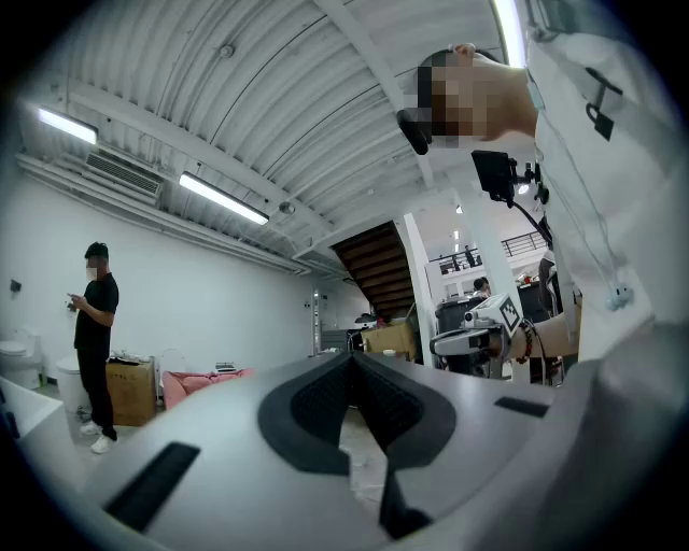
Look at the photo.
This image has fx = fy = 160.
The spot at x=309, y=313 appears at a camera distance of 3.9 meters.
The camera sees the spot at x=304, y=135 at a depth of 1.3 meters.
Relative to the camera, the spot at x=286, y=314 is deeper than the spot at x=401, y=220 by 1.2 meters.
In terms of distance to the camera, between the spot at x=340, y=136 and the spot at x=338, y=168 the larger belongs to the spot at x=338, y=168.
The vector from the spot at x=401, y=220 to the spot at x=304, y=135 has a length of 1.6 meters.
